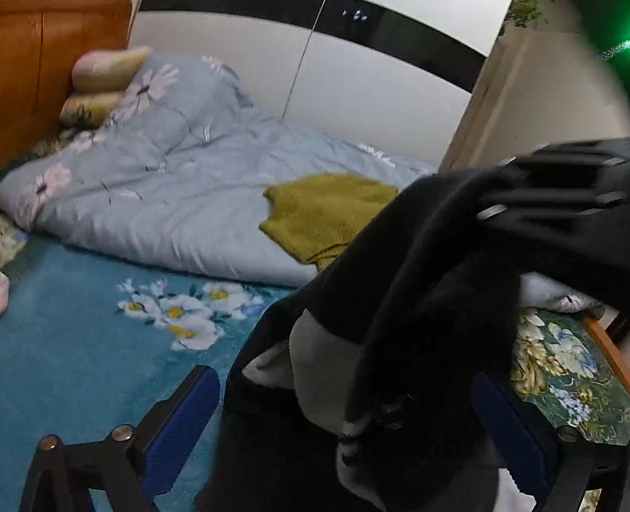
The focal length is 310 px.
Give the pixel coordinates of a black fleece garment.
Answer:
[389,325]

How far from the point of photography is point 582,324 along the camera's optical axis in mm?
692

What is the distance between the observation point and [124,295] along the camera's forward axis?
393 mm

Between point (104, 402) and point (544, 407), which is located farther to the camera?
point (544, 407)

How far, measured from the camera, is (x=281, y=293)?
1.614 feet

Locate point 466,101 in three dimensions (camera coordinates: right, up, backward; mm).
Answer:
(918, 987, -1586)

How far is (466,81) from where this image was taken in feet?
4.941

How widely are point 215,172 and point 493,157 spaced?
322.5 cm

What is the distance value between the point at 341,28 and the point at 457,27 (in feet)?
2.283

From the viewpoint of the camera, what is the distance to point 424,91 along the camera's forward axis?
155.1 centimetres

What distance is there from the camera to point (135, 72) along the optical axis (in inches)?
30.33

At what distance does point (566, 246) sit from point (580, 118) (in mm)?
2856

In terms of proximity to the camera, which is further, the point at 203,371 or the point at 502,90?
the point at 502,90

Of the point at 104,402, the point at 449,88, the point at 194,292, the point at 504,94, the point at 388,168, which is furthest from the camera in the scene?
the point at 504,94

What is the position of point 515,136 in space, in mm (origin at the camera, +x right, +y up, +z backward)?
(2031, 1275, -2513)

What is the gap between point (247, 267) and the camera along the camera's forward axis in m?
0.475

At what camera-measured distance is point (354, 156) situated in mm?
1164

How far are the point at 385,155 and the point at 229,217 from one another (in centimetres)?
100.2
